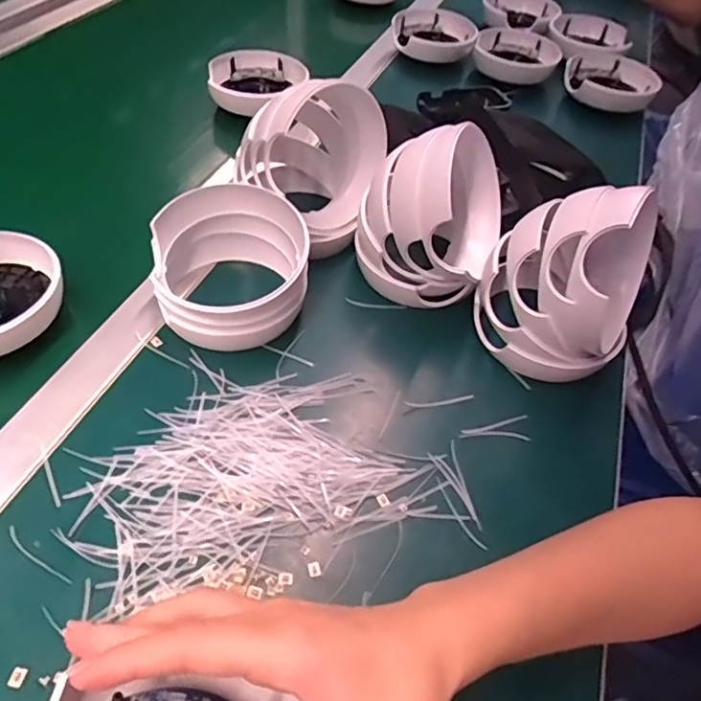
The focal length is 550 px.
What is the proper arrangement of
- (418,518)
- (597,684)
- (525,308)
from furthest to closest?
(525,308), (418,518), (597,684)

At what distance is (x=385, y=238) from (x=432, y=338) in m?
0.090

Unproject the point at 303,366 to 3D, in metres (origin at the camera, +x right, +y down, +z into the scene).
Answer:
(-0.036, 0.012, 0.417)

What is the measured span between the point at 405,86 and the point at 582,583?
747mm

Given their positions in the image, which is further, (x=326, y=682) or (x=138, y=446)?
(x=138, y=446)

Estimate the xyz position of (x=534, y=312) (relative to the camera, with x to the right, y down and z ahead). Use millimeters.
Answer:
(127, -26, 381)

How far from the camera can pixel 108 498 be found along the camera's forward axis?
33.6 centimetres

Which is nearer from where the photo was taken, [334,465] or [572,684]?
[572,684]

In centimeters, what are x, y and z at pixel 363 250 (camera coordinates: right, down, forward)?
(1.1, -8.2, 45.7)

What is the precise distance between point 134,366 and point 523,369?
0.289 m

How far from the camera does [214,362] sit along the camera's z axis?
0.408 meters

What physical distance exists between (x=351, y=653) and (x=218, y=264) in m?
0.352

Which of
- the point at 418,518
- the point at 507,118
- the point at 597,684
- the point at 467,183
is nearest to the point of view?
the point at 597,684

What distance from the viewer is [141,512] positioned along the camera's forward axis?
0.332 meters

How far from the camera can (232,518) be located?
13.04 inches

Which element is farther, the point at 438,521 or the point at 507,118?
the point at 507,118

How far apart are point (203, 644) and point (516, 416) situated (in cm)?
27.8

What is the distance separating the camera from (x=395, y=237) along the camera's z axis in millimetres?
418

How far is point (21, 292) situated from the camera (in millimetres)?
434

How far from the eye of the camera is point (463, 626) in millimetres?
231

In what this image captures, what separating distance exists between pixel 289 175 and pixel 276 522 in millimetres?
347

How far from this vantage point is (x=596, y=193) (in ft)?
1.248

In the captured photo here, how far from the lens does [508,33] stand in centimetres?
80.4
